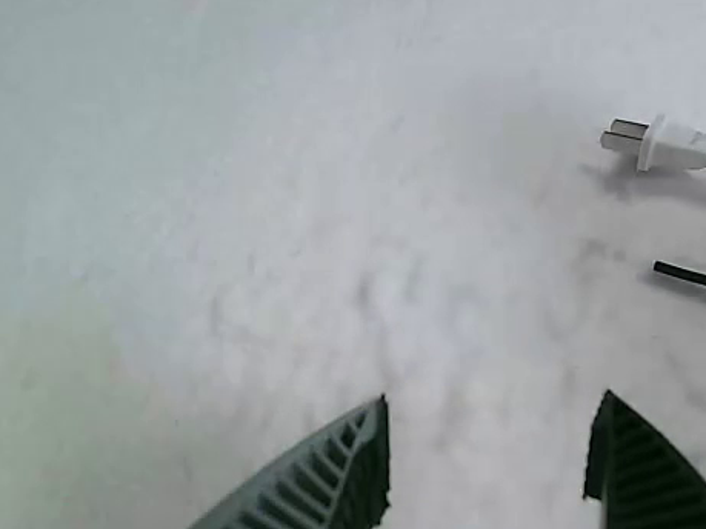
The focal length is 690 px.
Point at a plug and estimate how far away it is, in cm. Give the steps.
Pixel: (666, 145)
Opposite edges: (680, 124), (680, 170)
Size in the image = 170 - 124 = 46 px
Real size ≈ 1.6 cm
Depth = focal length * real size / size in the image = 690 * 1.6 / 46 = 24.0 cm
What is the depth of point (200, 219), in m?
0.258
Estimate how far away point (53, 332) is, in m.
0.238
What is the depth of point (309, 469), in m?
0.105
